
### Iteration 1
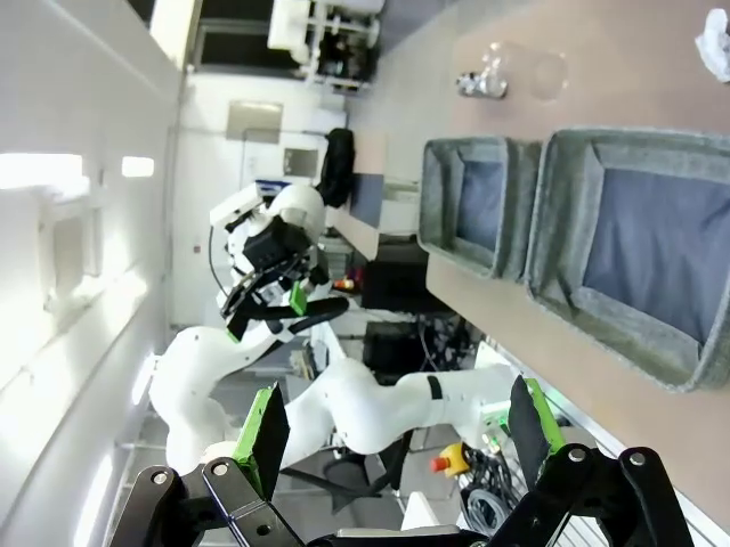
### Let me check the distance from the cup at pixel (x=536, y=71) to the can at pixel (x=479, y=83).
Estimated: 16.8 cm.

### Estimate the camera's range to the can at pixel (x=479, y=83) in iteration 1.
About 67.4 cm from the camera.


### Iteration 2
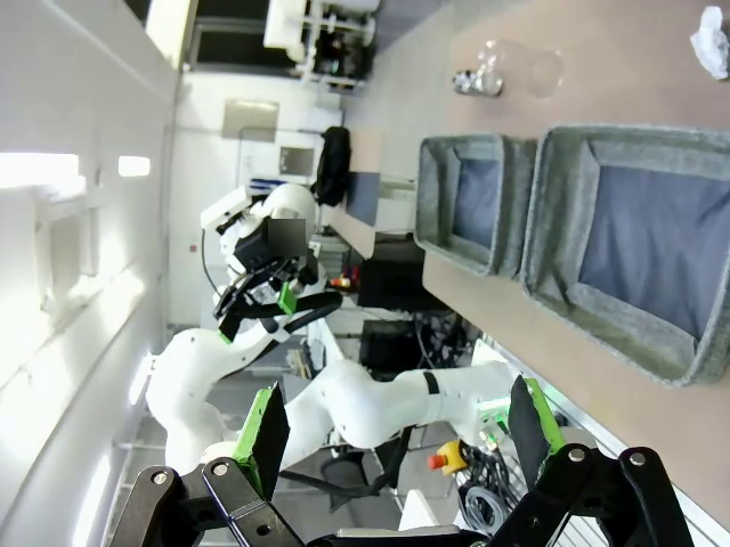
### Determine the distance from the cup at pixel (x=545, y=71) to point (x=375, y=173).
133.3 cm or so.


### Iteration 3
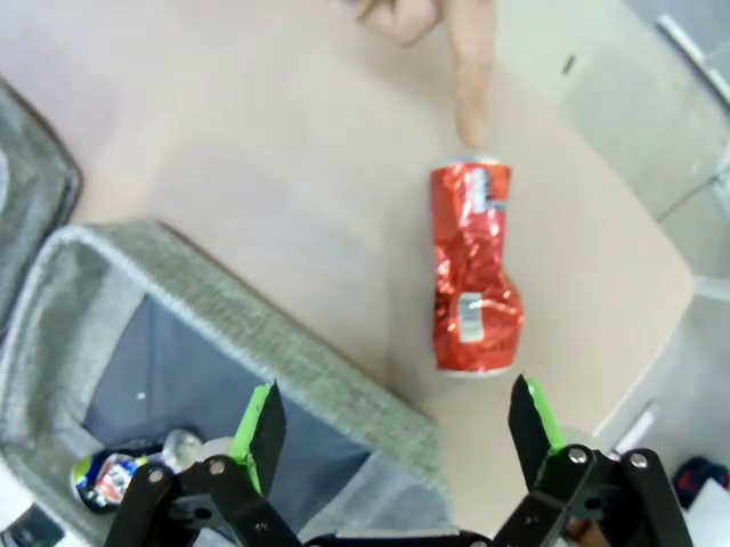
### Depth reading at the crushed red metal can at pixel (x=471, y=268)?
Somewhere near 23.1 cm.

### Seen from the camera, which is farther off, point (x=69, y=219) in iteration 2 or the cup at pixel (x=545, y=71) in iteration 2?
Farther: point (x=69, y=219) in iteration 2

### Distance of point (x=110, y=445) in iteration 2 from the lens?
It's roughly 296.1 cm from the lens.

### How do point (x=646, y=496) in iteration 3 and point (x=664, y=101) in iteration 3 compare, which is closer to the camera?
Looks like point (x=646, y=496) in iteration 3.

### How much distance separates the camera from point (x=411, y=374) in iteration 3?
Somewhere near 28.7 cm.

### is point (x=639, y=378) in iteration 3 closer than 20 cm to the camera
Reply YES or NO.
NO

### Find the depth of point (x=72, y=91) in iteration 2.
Around 214.1 cm.

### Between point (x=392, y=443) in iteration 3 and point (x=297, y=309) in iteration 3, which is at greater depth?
Point (x=297, y=309) in iteration 3, it's more distant.

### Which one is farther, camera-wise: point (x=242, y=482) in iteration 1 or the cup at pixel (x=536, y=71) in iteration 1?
Farther: the cup at pixel (x=536, y=71) in iteration 1

